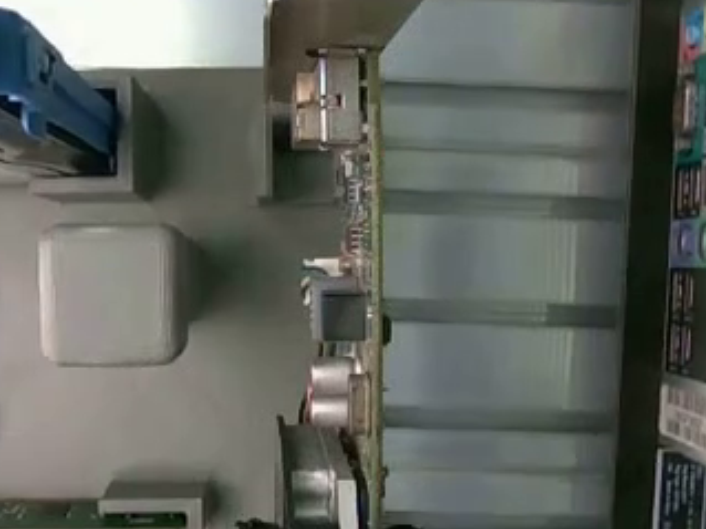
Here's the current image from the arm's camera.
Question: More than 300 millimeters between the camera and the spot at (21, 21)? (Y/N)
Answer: N

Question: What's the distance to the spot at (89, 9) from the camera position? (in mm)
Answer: around 314 millimeters

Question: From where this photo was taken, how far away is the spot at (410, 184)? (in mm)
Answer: around 327 millimeters

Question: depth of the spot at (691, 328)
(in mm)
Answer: around 299 millimeters

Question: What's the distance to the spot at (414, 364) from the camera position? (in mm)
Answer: around 328 millimeters

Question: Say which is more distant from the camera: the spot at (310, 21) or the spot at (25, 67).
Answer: the spot at (25, 67)

